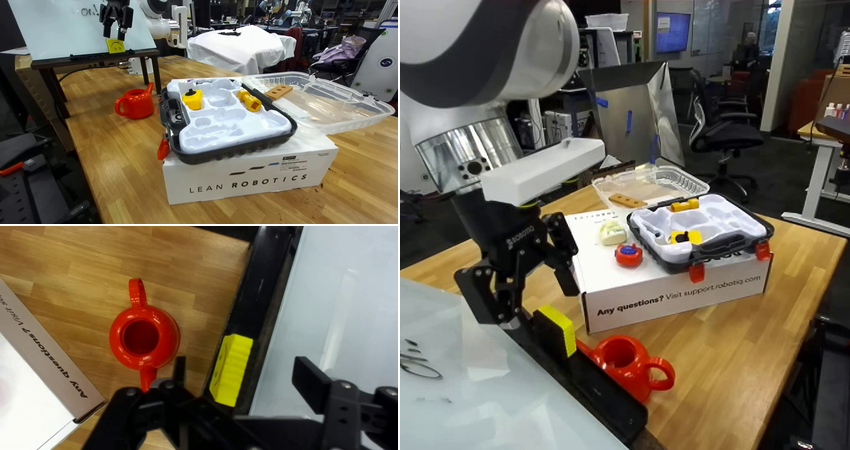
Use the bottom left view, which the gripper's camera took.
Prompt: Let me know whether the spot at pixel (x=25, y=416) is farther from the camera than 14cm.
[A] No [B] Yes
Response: B

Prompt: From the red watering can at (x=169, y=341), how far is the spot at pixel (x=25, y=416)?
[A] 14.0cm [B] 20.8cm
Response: B

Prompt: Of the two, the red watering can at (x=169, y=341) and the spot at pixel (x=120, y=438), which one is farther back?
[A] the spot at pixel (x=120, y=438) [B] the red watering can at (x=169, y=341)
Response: B

